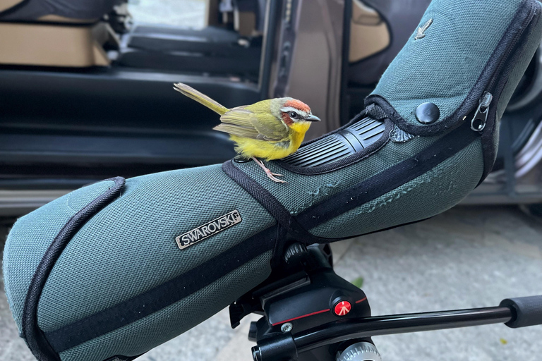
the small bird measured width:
5.0 cm
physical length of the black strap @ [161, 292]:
17.2 cm
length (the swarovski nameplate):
4.9 cm
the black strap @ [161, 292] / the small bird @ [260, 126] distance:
15.4 cm
